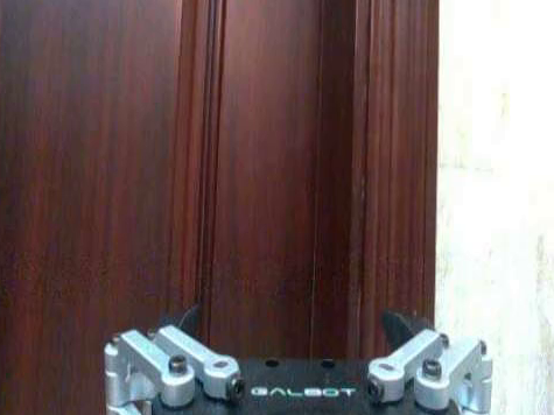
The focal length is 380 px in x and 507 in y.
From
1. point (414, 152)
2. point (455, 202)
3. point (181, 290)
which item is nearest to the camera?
point (414, 152)

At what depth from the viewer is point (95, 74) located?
38.5 centimetres

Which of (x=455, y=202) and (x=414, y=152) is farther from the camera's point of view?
(x=455, y=202)

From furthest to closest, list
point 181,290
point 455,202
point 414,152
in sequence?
point 181,290 → point 455,202 → point 414,152

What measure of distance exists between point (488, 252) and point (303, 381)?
321mm

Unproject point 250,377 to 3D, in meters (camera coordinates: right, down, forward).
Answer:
(-0.009, 0.044, 0.132)

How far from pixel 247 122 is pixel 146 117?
109 mm

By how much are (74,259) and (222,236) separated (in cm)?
15.0

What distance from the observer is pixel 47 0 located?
1.233ft

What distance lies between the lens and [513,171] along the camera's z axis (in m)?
0.39

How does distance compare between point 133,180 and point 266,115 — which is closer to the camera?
point 133,180

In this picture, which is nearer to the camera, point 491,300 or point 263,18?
point 491,300

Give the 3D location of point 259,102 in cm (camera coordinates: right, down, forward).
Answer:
(-1.8, -9.0, 42.5)

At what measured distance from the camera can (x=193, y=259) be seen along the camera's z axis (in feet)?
1.34

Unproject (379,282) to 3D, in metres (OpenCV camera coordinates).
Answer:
(0.093, 0.050, 0.342)

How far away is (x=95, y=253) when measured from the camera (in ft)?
1.26

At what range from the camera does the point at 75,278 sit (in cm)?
37.9

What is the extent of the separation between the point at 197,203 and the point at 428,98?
0.807 ft

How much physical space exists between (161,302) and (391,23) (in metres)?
0.31

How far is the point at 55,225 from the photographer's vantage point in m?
0.38

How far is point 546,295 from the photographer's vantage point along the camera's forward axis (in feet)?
1.29

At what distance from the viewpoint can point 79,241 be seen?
380mm

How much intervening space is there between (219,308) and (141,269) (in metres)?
0.09
